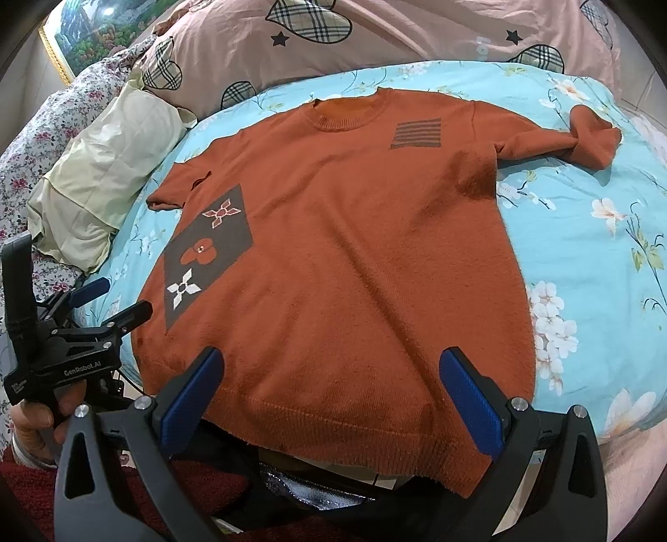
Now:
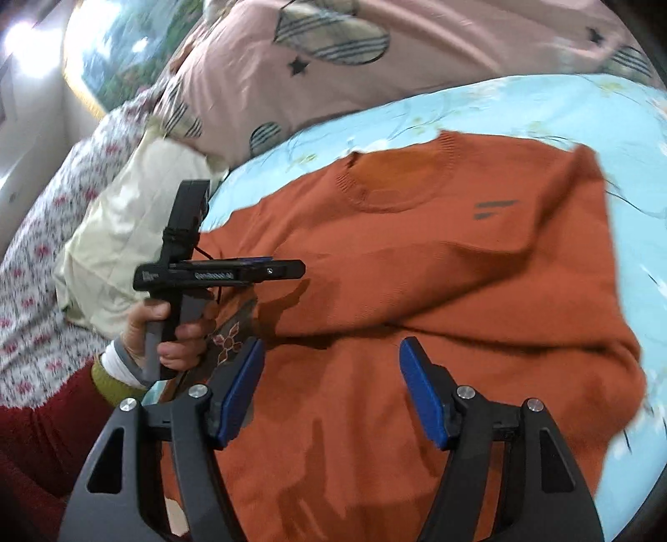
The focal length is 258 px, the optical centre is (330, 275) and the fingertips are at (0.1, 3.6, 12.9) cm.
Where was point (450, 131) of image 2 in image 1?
[384, 88]
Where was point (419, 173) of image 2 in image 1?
[362, 110]
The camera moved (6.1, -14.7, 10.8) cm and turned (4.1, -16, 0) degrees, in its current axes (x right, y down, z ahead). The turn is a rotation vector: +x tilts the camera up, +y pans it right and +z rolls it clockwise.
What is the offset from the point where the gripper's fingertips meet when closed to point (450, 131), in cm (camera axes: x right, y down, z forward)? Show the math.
Match in image 1: (384, 88)
Lens distortion: too large to triangulate
Estimated depth ≈ 24.0 cm
Right of the camera ≈ 13.8 cm
Down from the camera ≈ -16.7 cm
Offset = (right, down, depth) - fingertips = (13.8, -16.7, 24.0) - (0.1, 3.6, 12.9) = (13.7, -20.3, 11.1) cm
Between the fingers? no
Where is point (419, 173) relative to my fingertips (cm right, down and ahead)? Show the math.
Match in image 1: (362, 110)
Lens distortion: too large to triangulate
Estimated depth ≈ 26.7 cm
Right of the camera ≈ 10.2 cm
Down from the camera ≈ -11.7 cm
Offset = (right, down, depth) - fingertips = (10.2, -11.7, 26.7) - (0.1, 3.6, 12.9) = (10.1, -15.3, 13.8) cm
Between the fingers? no
